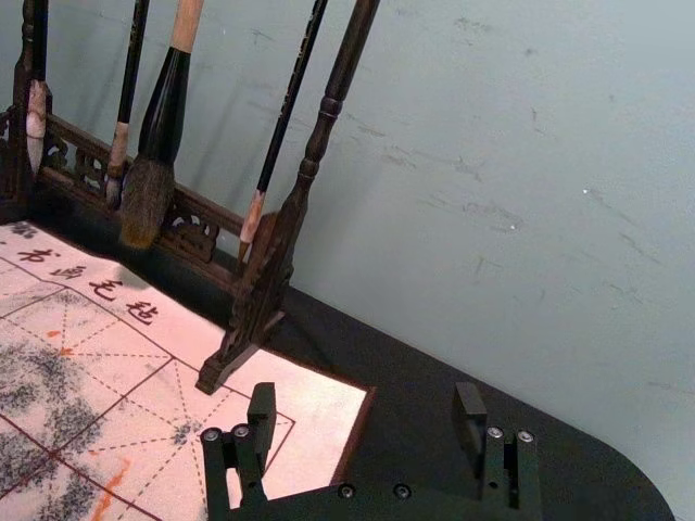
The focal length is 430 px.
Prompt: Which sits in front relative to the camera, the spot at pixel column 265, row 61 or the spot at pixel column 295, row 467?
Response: spot at pixel column 295, row 467

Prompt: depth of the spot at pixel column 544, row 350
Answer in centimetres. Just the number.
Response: 39.8

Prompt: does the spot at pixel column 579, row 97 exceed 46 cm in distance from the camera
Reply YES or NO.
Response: NO

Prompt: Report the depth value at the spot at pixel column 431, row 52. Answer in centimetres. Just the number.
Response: 35.0

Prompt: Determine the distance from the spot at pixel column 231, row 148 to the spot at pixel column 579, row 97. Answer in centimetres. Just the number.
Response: 31.2

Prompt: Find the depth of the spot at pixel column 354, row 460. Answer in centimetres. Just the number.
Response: 28.7

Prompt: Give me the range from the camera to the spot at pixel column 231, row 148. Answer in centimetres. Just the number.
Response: 42.7

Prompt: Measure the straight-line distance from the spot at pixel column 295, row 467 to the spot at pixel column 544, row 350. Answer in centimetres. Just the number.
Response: 25.8

